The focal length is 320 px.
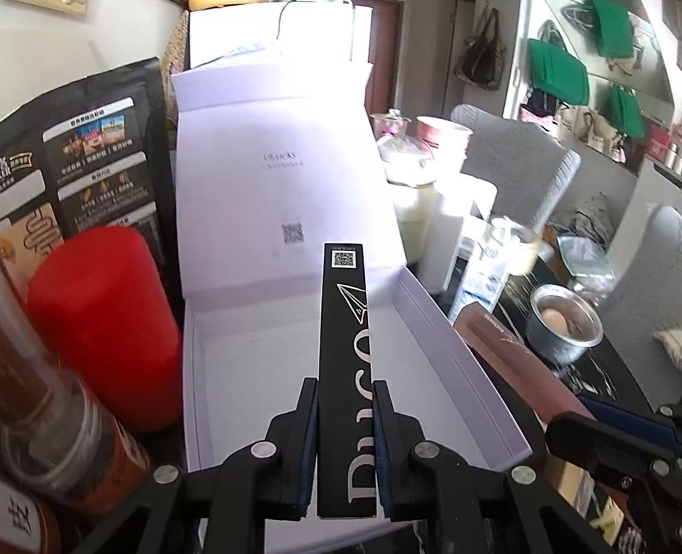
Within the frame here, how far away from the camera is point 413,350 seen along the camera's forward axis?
1.023ft

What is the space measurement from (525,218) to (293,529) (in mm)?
637

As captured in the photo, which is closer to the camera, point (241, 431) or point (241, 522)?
point (241, 522)

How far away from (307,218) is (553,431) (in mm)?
275

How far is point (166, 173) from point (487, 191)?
40.5cm

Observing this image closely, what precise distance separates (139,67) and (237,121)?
13.7cm

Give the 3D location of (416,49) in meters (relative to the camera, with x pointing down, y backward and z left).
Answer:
(-2.419, -2.694, -0.777)

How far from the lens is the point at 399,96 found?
10.663 ft

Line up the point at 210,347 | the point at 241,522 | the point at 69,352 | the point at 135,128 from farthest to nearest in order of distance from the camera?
1. the point at 210,347
2. the point at 135,128
3. the point at 69,352
4. the point at 241,522

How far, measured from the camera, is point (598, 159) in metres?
1.55

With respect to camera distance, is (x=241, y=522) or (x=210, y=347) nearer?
(x=241, y=522)

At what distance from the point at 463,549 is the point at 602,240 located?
2.10 meters

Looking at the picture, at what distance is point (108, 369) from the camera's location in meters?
0.16

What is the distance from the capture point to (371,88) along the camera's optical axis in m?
3.35

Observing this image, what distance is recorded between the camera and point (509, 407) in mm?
263

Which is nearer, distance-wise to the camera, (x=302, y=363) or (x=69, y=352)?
(x=69, y=352)

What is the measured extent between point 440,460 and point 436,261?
0.32 m

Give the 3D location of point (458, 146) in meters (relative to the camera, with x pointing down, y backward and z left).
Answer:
(-0.203, -0.441, -0.179)

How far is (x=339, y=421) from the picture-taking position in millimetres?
97

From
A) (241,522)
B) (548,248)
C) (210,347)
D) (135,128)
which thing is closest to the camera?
(241,522)

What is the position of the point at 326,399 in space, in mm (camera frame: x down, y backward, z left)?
(41, -102, 5)

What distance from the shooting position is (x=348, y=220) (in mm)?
324

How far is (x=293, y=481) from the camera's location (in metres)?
0.07
